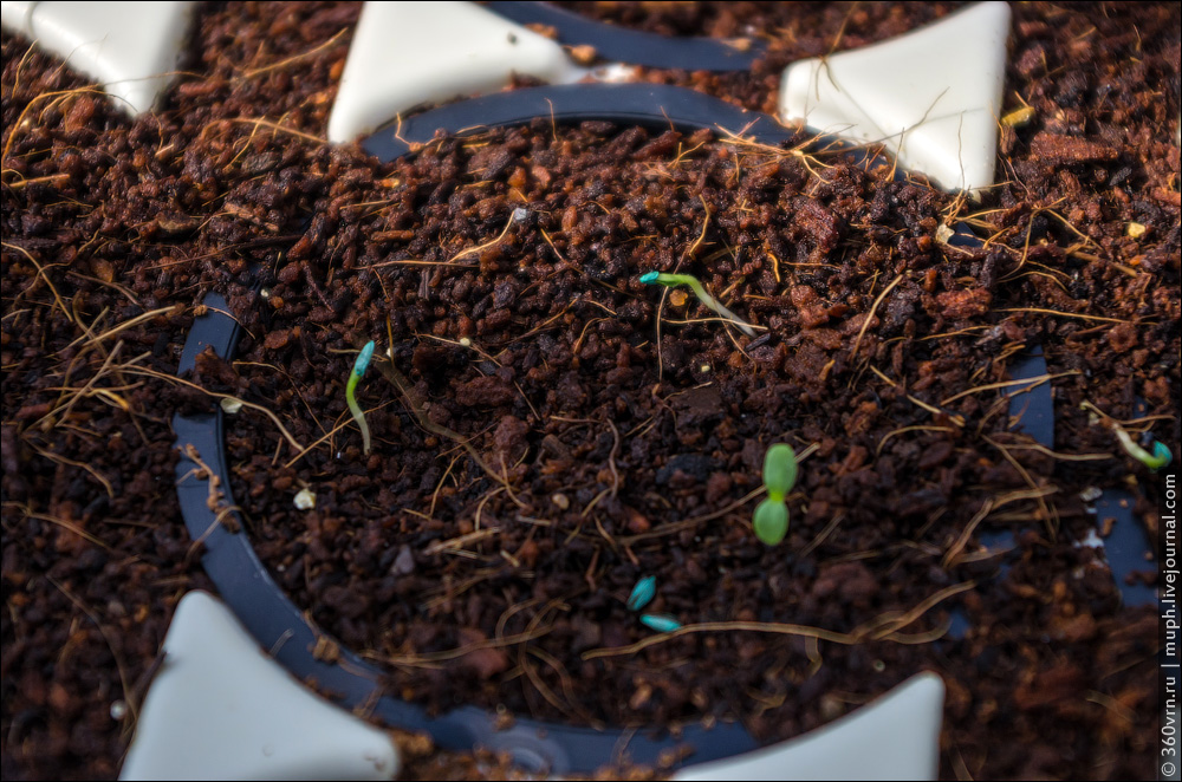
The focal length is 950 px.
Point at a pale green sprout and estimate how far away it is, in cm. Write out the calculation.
Location: (700, 295)
Opposite edges: (649, 272), (754, 330)
Size in the image = sqrt((754 - 649)**2 + (330 - 272)**2) = 120 px
Actual size ~ 1.3 cm
Distance = focal length * actual size / size in the image = 950 * 1.3 / 120 = 10.3 cm
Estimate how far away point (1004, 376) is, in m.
0.100
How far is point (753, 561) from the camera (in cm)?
9.3
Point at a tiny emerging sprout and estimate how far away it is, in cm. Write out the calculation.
Location: (354, 388)
Opposite edges: (365, 343), (365, 451)
Size in the image = 451 - 343 = 108 px
Actual size ~ 1.1 cm
Distance = focal length * actual size / size in the image = 950 * 1.1 / 108 = 9.7 cm
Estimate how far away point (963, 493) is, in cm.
9.4
